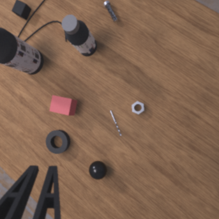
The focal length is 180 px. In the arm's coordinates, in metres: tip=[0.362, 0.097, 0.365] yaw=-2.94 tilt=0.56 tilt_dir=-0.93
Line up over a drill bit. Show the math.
Drill bit: at (115, 122)
Spot straight below the gripper: (115, 130)
Gap right in the picture ≈ -0.001 m
Gap up in the picture ≈ 0.020 m
Picture right, in the arm's axes = (cos(yaw), sin(yaw)) = (cos(-2.94), sin(-2.94)) = (-0.980, -0.200)
Picture up, in the arm's axes = (-sin(yaw), cos(yaw)) = (0.200, -0.980)
Move = gap right × picture right + gap up × picture up = -0.001 × (-0.980, -0.200) + 0.020 × (0.200, -0.980) = (0.005, -0.019) m
Target = tip + move = (0.362, 0.097) + (0.005, -0.019) = (0.367, 0.078) m
Length of the move = √(0.005² + (-0.019)²) = 0.01965 m
Lined up before the move (within 0.02 m)? 0.01965 < 0.02, so yes
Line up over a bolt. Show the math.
Bolt: at (110, 11)
Spot straight below the gripper: (115, 130)
Gap right in the picture ≈ -0.014 m
Gap up in the picture ≈ 0.274 m
Picture right, in the arm's axes = (cos(yaw), sin(yaw)) = (cos(-2.94), sin(-2.94)) = (-0.980, -0.200)
Picture up, in the arm's axes = (-sin(yaw), cos(yaw)) = (0.200, -0.980)
Move = gap right × picture right + gap up × picture up = -0.014 × (-0.980, -0.200) + 0.274 × (0.200, -0.980) = (0.069, -0.266) m
Target = tip + move = (0.362, 0.097) + (0.069, -0.266) = (0.431, -0.169) m
Length of the move = √(0.069² + (-0.266)²) = 0.275 m
Lined up before the move (within 0.02 m)? 0.275 ≥ 0.02, so no
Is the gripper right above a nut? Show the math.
Nut: at (138, 103)
Spot straight below the gripper: (115, 130)
Gap right in the picture ≈ 0.052 m
Gap up in the picture ≈ 0.063 m
Picture right, in the arm's axes = (cos(yaw), sin(yaw)) = (cos(-2.94), sin(-2.94)) = (-0.980, -0.200)
Picture up, in the arm's axes = (-sin(yaw), cos(yaw)) = (0.200, -0.980)
Move = gap right × picture right + gap up × picture up = 0.052 × (-0.980, -0.200) + 0.063 × (0.200, -0.980) = (-0.038, -0.072) m
Target = tip + move = (0.362, 0.097) + (-0.038, -0.072) = (0.324, 0.025) m
Length of the move = √((-0.038)² + (-0.072)²) = 0.081 m
Lined up (within 0.02 m)? 0.081 ≥ 0.02, so no
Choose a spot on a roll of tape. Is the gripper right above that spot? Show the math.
Roll of tape: at (52, 144)
Spot straight below the gripper: (115, 130)
Gap right in the picture ≈ -0.158 m
Gap up in the picture ≈ -0.040 m
Picture right, in the arm's axes = (cos(yaw), sin(yaw)) = (cos(-2.94), sin(-2.94)) = (-0.980, -0.200)
Picture up, in the arm's axes = (-sin(yaw), cos(yaw)) = (0.200, -0.980)
Move = gap right × picture right + gap up × picture up = -0.158 × (-0.980, -0.200) + (-0.040) × (0.200, -0.980) = (0.147, 0.071) m
Target = tip + move = (0.362, 0.097) + (0.147, 0.071) = (0.509, 0.168) m
Length of the move = √(0.147² + 0.071²) = 0.163 m
Lined up (within 0.02 m)? 0.163 ≥ 0.02, so no
